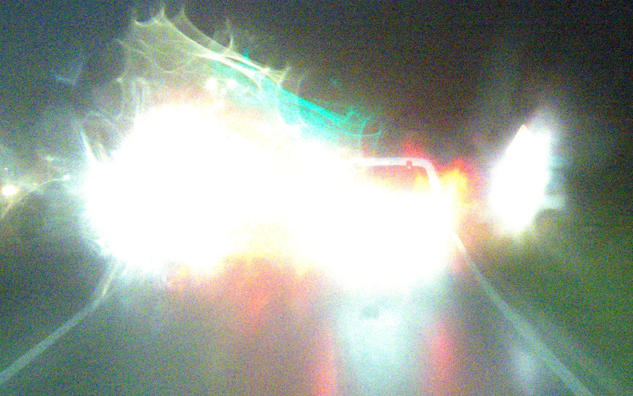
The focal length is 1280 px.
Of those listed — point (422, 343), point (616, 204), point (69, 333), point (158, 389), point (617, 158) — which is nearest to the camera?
point (158, 389)

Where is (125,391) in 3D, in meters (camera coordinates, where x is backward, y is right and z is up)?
(-8.90, -1.33, -1.33)

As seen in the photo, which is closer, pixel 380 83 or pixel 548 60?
pixel 380 83

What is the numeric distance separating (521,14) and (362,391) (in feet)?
59.9

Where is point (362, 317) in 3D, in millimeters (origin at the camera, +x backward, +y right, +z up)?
(-16206, 578, -1491)

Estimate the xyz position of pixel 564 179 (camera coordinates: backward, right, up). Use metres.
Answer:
(-32.55, 6.28, 0.46)

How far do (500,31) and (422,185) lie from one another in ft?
56.1

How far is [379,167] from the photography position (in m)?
16.4

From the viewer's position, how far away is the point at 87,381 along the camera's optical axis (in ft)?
31.8

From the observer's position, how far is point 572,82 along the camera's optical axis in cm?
3251

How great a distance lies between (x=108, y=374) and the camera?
10.2m

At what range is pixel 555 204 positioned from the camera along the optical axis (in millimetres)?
32660

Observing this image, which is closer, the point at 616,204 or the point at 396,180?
the point at 396,180

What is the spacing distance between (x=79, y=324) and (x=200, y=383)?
4.53 metres

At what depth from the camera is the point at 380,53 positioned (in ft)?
52.9

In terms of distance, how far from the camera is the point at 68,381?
960 cm

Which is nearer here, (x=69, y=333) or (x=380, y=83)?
(x=69, y=333)

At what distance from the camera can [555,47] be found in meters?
32.5

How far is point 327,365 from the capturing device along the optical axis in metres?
16.2

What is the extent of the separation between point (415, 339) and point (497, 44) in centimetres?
1772

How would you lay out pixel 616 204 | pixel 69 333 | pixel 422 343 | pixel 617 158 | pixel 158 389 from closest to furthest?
pixel 158 389, pixel 69 333, pixel 422 343, pixel 616 204, pixel 617 158

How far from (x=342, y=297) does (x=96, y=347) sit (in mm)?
4907

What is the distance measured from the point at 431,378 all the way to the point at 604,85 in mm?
17766
